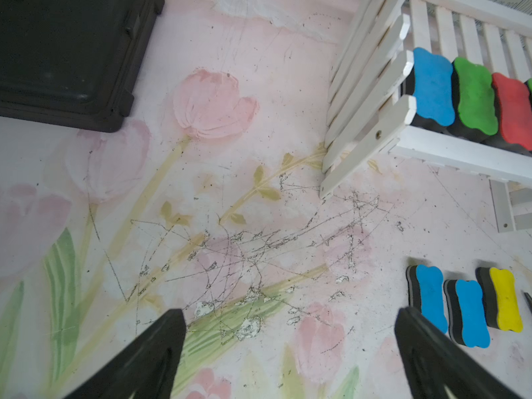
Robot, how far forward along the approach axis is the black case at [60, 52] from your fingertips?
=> 19.2 centimetres
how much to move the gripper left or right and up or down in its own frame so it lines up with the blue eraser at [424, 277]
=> Right 16.5 centimetres, down 12.2 centimetres
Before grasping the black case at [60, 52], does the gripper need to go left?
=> Yes
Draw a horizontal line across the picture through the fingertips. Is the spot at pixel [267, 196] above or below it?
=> Above
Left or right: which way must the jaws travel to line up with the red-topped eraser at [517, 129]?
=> Right
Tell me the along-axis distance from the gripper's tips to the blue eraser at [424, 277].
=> 14.0 centimetres
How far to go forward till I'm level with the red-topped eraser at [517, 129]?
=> 12.3 centimetres
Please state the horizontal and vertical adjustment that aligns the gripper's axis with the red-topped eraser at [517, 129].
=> Right 18.6 centimetres, up 5.0 centimetres
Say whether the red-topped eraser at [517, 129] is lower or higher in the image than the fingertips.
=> Higher
